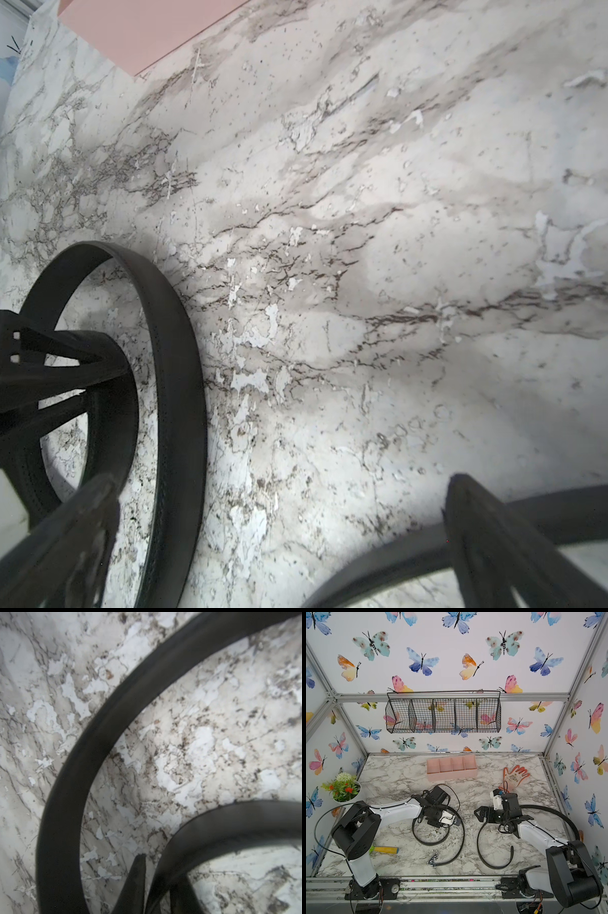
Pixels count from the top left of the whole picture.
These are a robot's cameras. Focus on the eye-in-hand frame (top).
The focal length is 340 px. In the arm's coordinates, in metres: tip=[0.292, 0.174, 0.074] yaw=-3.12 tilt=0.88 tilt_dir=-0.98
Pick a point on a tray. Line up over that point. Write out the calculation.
Tray: pixel (141, 27)
Spot straight below the gripper: (361, 457)
Gap right in the picture: about -0.153 m
Gap up in the picture: about 0.293 m
Picture right, in the arm's axes = (cos(yaw), sin(yaw)) = (cos(-3.12), sin(-3.12)) = (-1.000, -0.022)
Picture up, in the arm's axes = (-sin(yaw), cos(yaw)) = (0.022, -1.000)
Move = gap right * picture right + gap up * picture up = -0.153 * (-1.000, -0.022) + 0.293 * (0.022, -1.000) = (0.159, -0.290) m
Goal = tip + move = (0.292, 0.174) + (0.159, -0.290) = (0.451, -0.116) m
Length of the move = sqrt(0.159^2 + (-0.290)^2) = 0.331 m
Lined up to begin with (within 0.02 m)? 0.331 >= 0.02, so no
